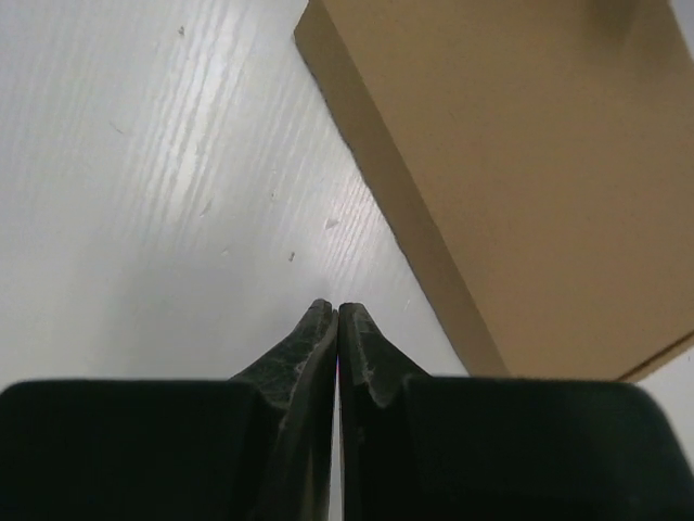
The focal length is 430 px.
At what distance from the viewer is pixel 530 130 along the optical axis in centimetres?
16.0

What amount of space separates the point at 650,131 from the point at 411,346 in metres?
0.13

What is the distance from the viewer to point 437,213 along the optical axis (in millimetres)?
158

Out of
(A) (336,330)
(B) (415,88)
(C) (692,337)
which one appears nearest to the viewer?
(A) (336,330)

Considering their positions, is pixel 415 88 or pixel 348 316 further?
pixel 415 88

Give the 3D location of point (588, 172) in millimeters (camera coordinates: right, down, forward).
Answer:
(95, -33, 164)

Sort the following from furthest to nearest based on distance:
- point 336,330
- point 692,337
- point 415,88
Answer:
point 692,337 > point 415,88 > point 336,330

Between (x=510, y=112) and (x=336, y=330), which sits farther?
(x=510, y=112)

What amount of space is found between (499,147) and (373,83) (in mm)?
52

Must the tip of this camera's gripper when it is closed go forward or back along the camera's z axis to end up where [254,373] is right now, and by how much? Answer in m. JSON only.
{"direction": "back", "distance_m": 0.068}

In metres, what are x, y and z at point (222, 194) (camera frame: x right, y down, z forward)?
(-0.051, -0.026, 0.180)

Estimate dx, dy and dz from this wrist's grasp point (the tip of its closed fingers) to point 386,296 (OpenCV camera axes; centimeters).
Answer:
(2.2, -0.1, 4.4)

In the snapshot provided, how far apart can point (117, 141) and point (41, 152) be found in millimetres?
30

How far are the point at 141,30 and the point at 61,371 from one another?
144mm

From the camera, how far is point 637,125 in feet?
0.55

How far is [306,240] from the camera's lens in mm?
186

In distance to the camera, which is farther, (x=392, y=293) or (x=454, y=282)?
(x=392, y=293)

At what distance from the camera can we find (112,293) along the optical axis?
0.18m

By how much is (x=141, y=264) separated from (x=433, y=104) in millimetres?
133

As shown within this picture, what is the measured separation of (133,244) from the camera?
0.18 m

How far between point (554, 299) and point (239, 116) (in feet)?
0.49

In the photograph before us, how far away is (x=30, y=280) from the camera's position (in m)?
0.17

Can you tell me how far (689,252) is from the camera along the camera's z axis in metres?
0.17

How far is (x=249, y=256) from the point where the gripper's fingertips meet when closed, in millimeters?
54

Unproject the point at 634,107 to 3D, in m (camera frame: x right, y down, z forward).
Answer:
(0.115, -0.059, 0.166)

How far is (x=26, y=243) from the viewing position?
0.17 metres

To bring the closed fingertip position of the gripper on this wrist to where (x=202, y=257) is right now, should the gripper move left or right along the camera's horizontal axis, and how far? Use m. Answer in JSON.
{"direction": "left", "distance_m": 0.058}
